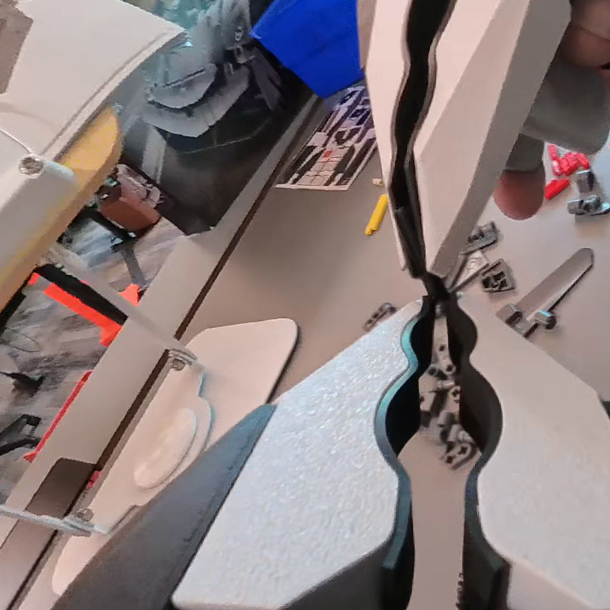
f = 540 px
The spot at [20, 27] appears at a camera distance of 41.4 cm.
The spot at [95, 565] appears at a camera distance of 7.4 cm.
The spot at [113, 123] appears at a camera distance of 38.2 cm.
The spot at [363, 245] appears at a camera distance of 41.8 cm.
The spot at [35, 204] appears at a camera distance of 34.3 cm.
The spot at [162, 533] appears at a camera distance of 7.7 cm.
